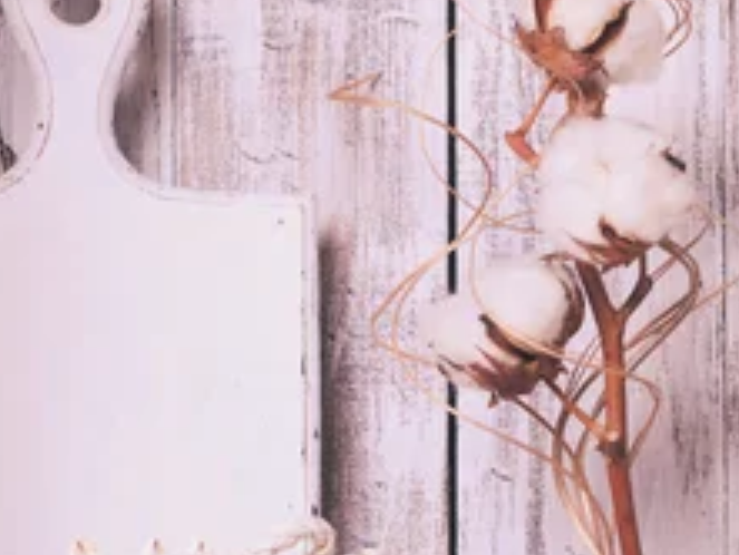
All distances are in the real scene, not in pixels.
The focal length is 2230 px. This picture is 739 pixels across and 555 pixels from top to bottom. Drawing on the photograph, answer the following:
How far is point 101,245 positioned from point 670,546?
352 mm

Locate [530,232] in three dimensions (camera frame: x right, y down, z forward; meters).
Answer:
(0.09, -0.02, 1.23)

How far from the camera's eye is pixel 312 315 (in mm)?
1215

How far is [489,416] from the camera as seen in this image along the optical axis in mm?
1239

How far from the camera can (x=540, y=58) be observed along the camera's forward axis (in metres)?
1.11

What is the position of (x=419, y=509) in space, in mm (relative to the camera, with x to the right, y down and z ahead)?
(28, 129, 1235)

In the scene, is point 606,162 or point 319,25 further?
point 319,25

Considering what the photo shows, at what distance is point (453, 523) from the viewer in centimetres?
123

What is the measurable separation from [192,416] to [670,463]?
0.26 m

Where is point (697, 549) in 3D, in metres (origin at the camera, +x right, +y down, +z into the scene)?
(0.18, 0.15, 1.22)

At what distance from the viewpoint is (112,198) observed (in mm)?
1229

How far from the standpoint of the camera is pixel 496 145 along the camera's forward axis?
4.11ft

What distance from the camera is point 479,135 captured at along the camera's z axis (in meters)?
1.26

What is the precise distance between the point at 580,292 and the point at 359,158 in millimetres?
200

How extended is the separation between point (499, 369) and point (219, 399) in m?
0.19

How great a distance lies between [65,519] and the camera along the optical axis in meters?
1.21

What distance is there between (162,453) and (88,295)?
0.09 metres

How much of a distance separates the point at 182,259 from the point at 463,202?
159 millimetres

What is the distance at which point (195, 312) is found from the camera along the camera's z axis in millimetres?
1219
